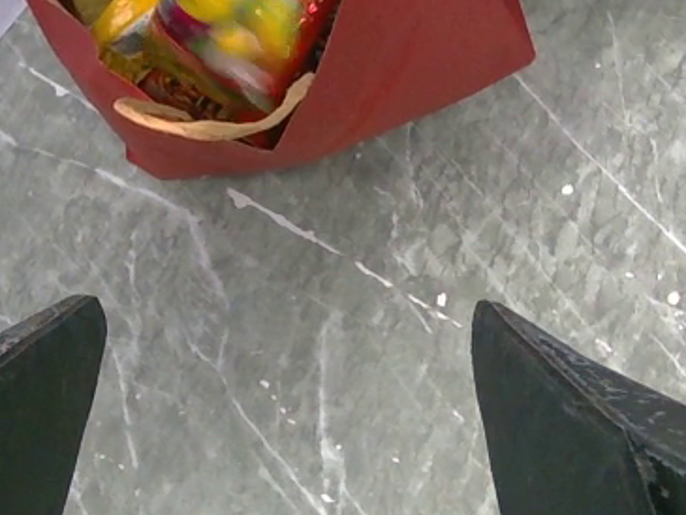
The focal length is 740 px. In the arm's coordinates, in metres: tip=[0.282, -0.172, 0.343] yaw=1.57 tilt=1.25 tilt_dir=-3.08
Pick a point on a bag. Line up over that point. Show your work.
Bag: at (431, 27)
Going straight down, the gripper lands at: (429, 456)
Gap right in the picture: about 0.022 m
Gap up in the picture: about 0.203 m
Picture right, in the arm's axes = (cos(yaw), sin(yaw)) = (cos(1.57), sin(1.57)) = (0.001, 1.000)
Picture up, in the arm's axes = (-sin(yaw), cos(yaw)) = (-1.000, 0.001)
Move = gap right * picture right + gap up * picture up = 0.022 * (0.001, 1.000) + 0.203 * (-1.000, 0.001) = (-0.203, 0.022) m
Goal = tip + move = (0.282, -0.172) + (-0.203, 0.022) = (0.079, -0.150) m
Length of the move = sqrt((-0.203)^2 + 0.022^2) = 0.204 m
Already lined up (within 0.02 m)? 0.204 >= 0.02, so no
